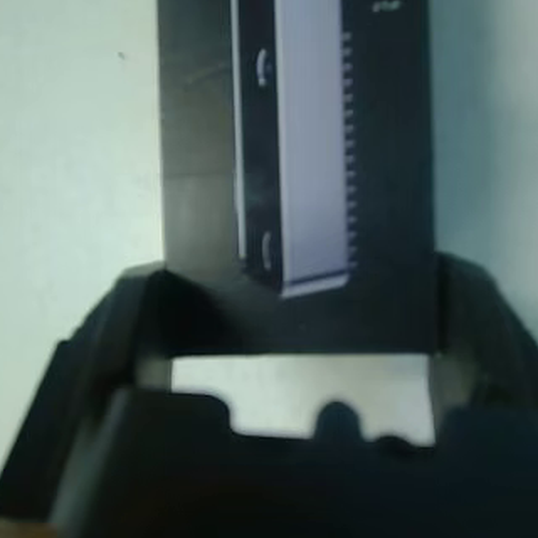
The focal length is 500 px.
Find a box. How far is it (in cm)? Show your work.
Pixel: (295, 46)
Edges: (162, 131), (430, 124)
Apparent span = √((430 − 162)² + (131 − 124)²) = 268 px
True span ≈ 5.5 cm
Depth = focal length × true span ÷ apparent span = 500 × 5.5 ÷ 268 = 10.3 cm
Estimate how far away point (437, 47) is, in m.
0.128
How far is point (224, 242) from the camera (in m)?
0.104
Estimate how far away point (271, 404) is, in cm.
14.3
